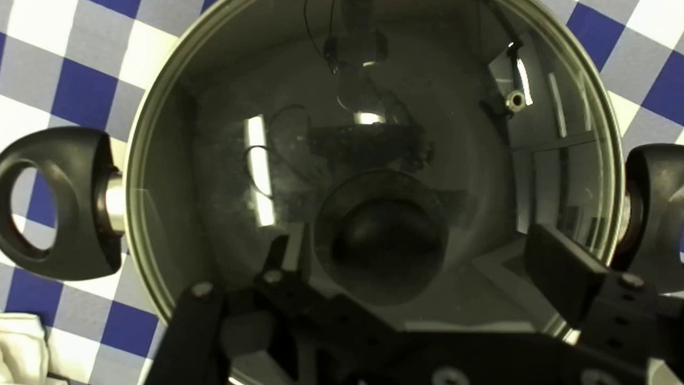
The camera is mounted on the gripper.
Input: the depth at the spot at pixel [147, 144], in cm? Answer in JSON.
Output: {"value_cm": 19.0}
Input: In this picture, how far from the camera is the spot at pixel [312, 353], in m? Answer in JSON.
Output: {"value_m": 0.095}
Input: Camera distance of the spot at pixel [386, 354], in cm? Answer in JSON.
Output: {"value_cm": 8.1}
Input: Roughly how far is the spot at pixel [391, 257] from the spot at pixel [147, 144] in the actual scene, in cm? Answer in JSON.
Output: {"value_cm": 13.0}
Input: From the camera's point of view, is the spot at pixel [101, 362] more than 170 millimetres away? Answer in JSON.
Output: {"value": true}
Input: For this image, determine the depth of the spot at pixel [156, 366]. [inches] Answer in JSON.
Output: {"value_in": 3.3}
